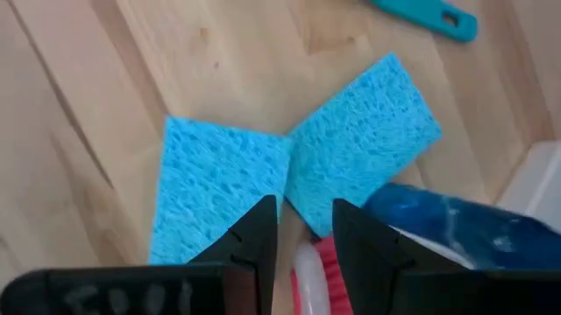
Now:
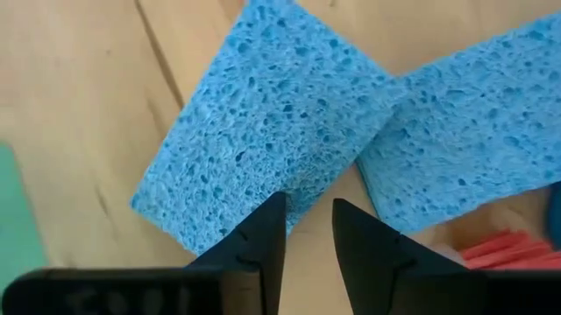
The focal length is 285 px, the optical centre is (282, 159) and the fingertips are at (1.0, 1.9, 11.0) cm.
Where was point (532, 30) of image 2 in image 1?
[361, 82]
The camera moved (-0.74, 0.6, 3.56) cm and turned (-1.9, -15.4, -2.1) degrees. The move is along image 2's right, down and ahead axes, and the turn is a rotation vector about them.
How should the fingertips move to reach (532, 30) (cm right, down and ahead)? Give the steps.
Match in image 1: (361, 82)
Lens distortion: small
Corrected for the turn = (361, 82) rotated by (1.9, 15.4, 2.1) degrees = (457, 66)
Disparity in x = 457 - 532 = -75 px
Pixels from centre = 457 - 282 = 175 px
Depth = (focal length * move right - pixels from centre * move ahead) / disparity = (285 * (-0.74) - 175 * 3.56) / (-75) = (-210.9 - 623) / (-75) = -833.9 / (-75) = 11.1 cm
Right of the camera: about 9.9 cm
Down from the camera: about -5.1 cm
Offset = (right, down, depth) - fingertips = (9.9, -5.1, 11.1) - (1.0, 1.9, 11.0) = (8.9, -7.0, 0.1) cm
Between the fingers? no
